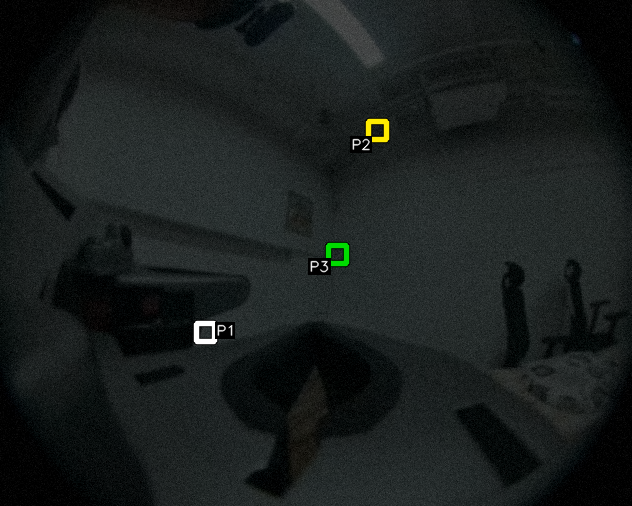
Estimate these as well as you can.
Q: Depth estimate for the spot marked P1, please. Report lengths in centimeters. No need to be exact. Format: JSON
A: {"answer_cm": 101}
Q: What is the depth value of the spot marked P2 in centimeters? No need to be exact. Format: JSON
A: {"answer_cm": 170}
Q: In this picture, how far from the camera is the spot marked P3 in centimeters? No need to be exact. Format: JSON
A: {"answer_cm": 215}
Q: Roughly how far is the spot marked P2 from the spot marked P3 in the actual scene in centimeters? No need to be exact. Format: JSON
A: {"answer_cm": 192}
